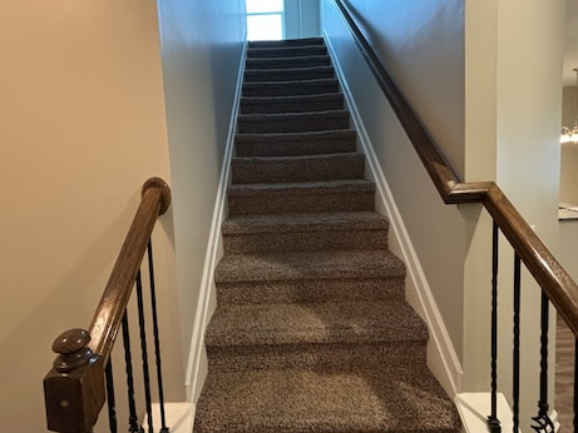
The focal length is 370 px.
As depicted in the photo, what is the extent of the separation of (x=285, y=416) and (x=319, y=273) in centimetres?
63

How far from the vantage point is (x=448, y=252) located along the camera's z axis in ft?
4.65

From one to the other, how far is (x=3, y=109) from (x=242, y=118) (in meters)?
1.75

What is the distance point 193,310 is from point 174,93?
85cm

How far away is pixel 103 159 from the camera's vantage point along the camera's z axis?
1245 millimetres

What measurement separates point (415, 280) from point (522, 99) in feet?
2.80

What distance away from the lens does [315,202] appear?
2245mm

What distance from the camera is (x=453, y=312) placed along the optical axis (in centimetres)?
141

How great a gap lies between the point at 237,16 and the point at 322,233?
7.50 feet

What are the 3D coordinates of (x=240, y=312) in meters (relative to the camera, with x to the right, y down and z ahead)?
(-0.23, 0.44, 1.74)

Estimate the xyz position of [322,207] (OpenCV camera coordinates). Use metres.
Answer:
(0.20, -0.07, 2.26)

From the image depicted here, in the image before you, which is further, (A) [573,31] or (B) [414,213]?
(A) [573,31]

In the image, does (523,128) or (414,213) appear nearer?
(523,128)

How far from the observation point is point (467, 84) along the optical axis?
4.05 ft

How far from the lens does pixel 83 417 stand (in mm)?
711

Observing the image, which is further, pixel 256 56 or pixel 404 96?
pixel 256 56

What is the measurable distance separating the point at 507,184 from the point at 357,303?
0.83 metres

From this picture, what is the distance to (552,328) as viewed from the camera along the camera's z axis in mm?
1735

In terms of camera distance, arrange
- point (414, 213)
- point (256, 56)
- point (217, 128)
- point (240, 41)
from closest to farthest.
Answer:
point (414, 213) < point (217, 128) < point (240, 41) < point (256, 56)

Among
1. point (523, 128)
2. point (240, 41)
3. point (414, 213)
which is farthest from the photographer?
point (240, 41)

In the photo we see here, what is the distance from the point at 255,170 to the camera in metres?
2.43

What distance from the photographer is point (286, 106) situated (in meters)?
3.02

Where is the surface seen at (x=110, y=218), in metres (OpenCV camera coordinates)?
(-0.63, 0.00, 1.29)
